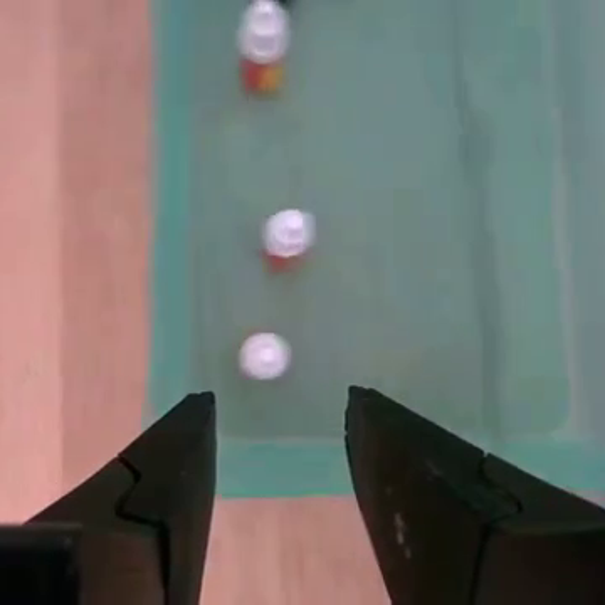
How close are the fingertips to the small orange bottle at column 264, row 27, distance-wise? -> 192 mm, roughly.
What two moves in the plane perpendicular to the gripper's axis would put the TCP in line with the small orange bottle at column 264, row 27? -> Move 6 mm right and 90 mm up.
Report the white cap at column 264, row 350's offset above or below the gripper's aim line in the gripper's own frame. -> Go 42 mm down.
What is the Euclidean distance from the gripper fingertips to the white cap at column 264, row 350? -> About 126 mm straight-line.
